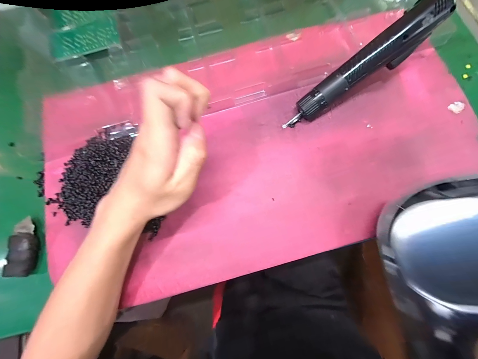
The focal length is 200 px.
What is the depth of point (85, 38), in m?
0.335
